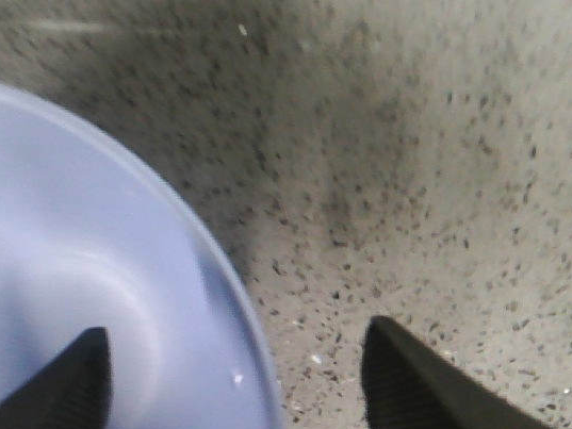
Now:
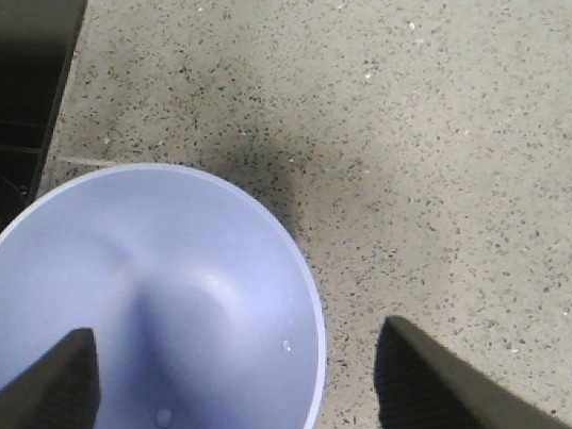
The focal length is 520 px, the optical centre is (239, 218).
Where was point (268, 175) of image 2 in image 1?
[204, 60]
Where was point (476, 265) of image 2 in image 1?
[562, 212]
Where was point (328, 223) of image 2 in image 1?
[308, 145]
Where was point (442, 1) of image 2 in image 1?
out of view
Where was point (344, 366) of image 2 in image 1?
[333, 382]
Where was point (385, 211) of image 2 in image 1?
[406, 120]
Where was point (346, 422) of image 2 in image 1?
out of view
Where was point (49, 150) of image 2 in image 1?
out of view
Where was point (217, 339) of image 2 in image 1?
[126, 354]
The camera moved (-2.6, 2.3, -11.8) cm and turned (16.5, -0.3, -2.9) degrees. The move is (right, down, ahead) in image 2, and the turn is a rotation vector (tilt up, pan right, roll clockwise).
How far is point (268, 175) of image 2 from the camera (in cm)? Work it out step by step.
In image 1: (204, 60)
Lens distortion: small
Corrected for the turn = (204, 60) rotated by (-16.5, 0.3, 2.9) degrees = (212, 213)
Parallax in x = 212 - 268 = -56 px
Pixels from centre = 212 - 239 = -27 px
Depth = (focal length × move right - pixels from centre × move ahead) / parallax = (520 × (-2.6) - (-27) × (-11.8)) / (-56) = (-1352 - 318.6) / (-56) = -1670.6 / (-56) = 29.8 cm
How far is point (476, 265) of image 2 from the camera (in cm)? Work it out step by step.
In image 1: (562, 212)
Lens distortion: small
Corrected for the turn = (562, 212) rotated by (-16.5, 0.3, 2.9) degrees = (576, 383)
Parallax in y = 383 - 265 = 118 px
Pixels from centre = 383 - 218 = 165 px
Depth = (focal length × move down - pixels from centre × move ahead) / parallax = (520 × 2.3 - 165 × (-11.8)) / 118 = (1196 - (-1947)) / 118 = 3143 / 118 = 26.6 cm
